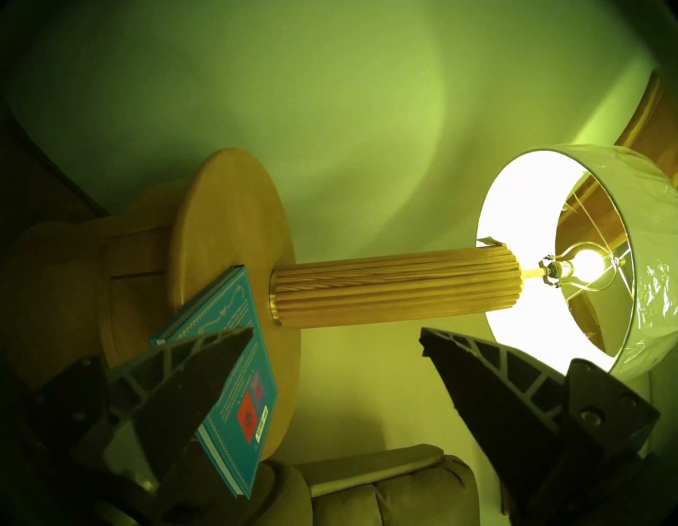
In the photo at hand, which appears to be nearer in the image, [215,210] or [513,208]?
[215,210]

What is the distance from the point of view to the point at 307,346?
3.989 feet

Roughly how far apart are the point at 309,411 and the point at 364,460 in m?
0.451

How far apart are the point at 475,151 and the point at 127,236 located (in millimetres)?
733

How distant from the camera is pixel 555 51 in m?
0.360

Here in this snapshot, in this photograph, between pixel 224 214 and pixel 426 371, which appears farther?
pixel 426 371

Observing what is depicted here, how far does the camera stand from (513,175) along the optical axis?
50.1cm

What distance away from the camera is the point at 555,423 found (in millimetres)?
50

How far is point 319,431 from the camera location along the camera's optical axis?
1037 mm

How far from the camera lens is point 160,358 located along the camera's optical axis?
72 millimetres

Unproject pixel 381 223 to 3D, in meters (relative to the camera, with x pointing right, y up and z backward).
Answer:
(0.155, 0.136, -0.901)

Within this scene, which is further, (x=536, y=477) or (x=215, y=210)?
(x=215, y=210)

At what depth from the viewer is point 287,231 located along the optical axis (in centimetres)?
60.5

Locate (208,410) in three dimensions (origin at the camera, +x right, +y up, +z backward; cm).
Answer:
(-4.5, -5.1, -8.2)

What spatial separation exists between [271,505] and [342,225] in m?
0.774

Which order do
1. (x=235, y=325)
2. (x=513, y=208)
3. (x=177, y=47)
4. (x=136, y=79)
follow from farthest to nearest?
(x=513, y=208) → (x=136, y=79) → (x=177, y=47) → (x=235, y=325)

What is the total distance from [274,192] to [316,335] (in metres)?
0.875

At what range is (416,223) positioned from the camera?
925 millimetres

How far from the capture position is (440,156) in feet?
2.073

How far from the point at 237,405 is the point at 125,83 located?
586 millimetres

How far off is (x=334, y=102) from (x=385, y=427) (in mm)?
1180

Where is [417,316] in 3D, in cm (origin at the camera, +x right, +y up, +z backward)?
(13.7, -9.4, -43.3)

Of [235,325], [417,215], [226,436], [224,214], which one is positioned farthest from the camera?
[417,215]
